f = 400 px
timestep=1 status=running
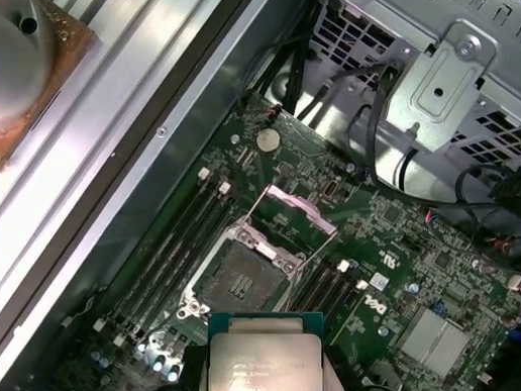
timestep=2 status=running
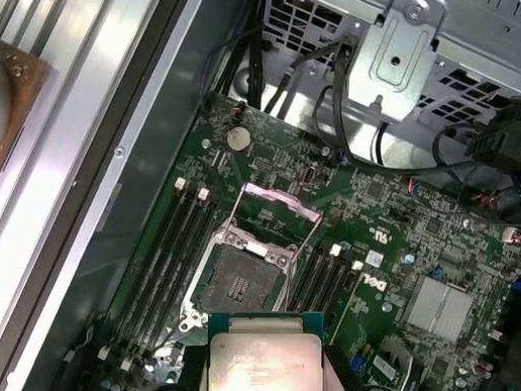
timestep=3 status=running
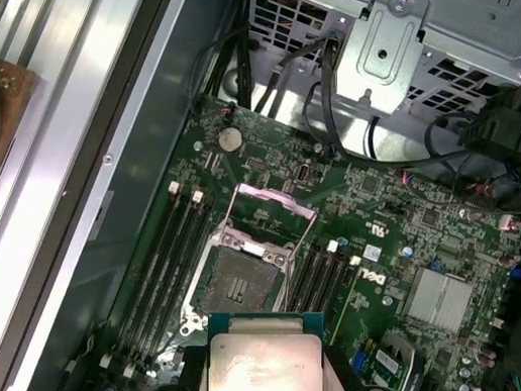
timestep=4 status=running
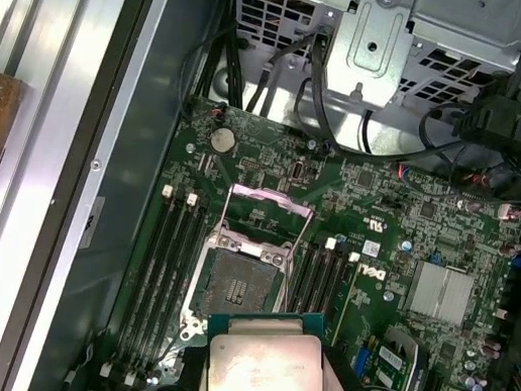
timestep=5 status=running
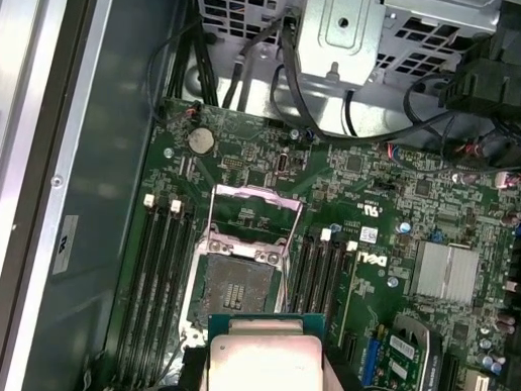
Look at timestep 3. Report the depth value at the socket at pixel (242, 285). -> ~32.9 cm.
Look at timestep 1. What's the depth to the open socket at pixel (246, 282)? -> ~33.3 cm.
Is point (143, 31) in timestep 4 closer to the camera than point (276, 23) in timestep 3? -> Yes.
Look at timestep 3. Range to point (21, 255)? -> ~34.1 cm.
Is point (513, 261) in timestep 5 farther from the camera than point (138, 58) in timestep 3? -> Yes.
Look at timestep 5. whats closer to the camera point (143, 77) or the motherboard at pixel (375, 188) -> Point (143, 77).
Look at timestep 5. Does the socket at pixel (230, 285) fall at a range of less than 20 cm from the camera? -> No.
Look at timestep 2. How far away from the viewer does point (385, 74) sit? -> ~26.5 cm.
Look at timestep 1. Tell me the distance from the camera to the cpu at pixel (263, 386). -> ~14.8 cm.
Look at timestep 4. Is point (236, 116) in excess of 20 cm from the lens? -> Yes.
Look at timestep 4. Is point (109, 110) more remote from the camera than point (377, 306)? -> No.
